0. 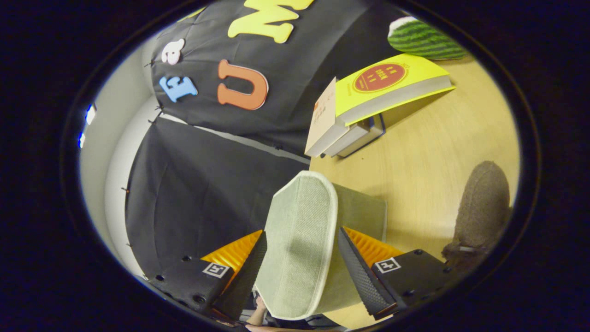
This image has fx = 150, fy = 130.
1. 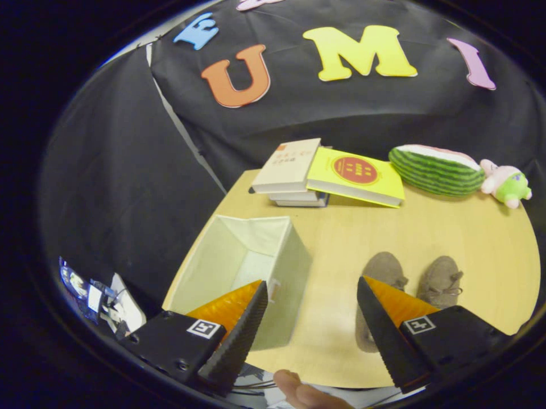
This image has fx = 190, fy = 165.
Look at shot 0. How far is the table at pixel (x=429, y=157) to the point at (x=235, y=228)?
Around 111.8 cm, point to point.

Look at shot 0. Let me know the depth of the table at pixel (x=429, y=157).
Looks like 18.1 cm.

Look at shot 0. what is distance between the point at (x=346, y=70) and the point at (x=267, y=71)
Roughly 33.2 cm.

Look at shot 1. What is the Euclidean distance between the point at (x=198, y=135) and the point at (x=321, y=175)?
Looks like 79.0 cm.

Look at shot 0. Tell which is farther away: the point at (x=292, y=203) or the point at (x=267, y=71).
The point at (x=267, y=71) lies farther out.

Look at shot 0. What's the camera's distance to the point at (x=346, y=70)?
It's roughly 41.4 cm from the lens.

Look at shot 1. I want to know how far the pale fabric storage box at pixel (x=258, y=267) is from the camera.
46.3 cm.

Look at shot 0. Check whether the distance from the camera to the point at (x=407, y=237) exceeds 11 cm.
Yes

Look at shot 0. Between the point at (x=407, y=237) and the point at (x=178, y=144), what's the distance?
Estimated: 145.3 cm.

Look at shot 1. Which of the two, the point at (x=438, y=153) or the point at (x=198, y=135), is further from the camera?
Probably the point at (x=198, y=135).

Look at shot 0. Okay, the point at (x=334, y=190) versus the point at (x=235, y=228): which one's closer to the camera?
The point at (x=334, y=190), by the look of it.

